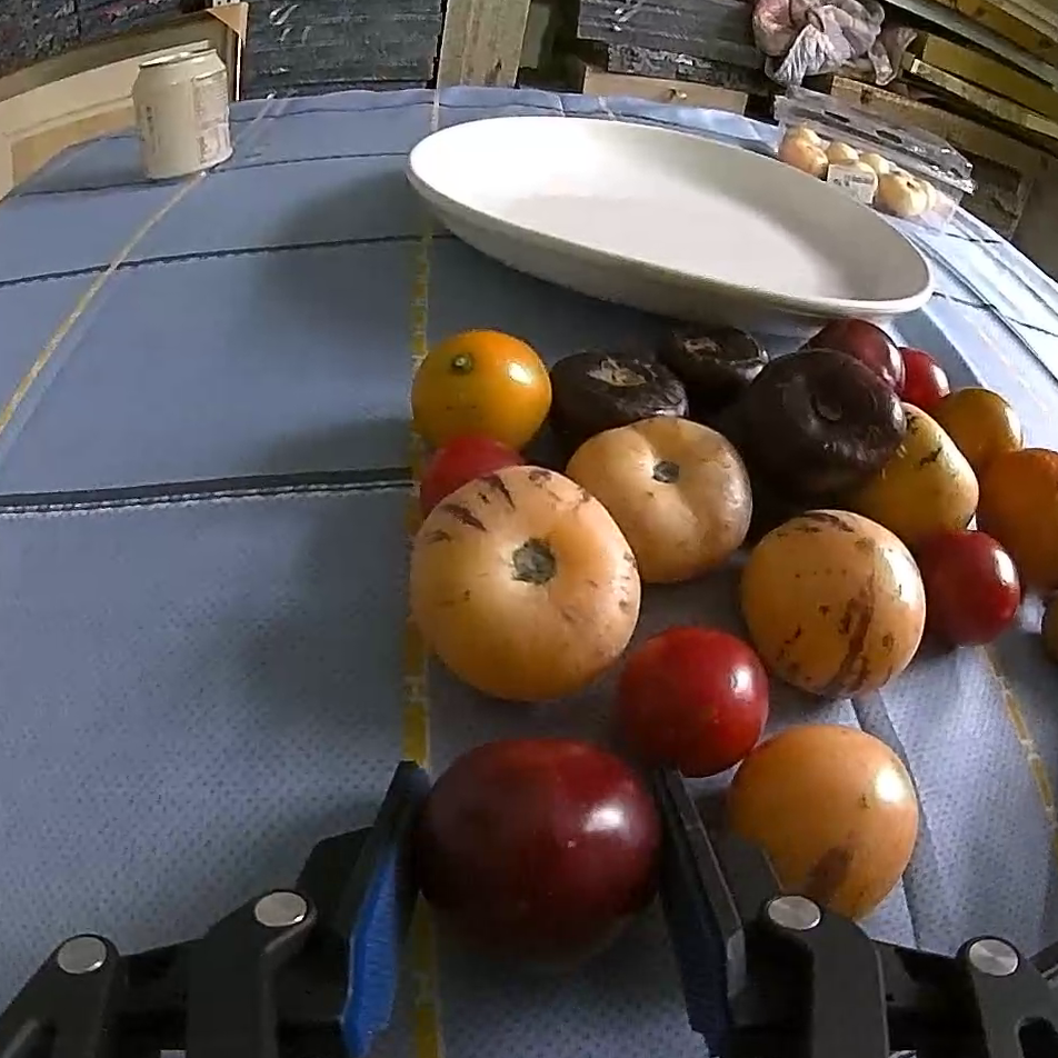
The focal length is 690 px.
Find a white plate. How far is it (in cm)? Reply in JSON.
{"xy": [662, 220], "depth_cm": 31.8}
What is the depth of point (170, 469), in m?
0.180
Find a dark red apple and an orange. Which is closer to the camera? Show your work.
Dark red apple: pixel (534, 837), depth ≈ 9.2 cm
Orange: pixel (1039, 507), depth ≈ 16.5 cm
Compare the depths: 9.2 < 16.5
Closer: dark red apple
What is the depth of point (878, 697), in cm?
15.7
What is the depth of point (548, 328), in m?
0.243
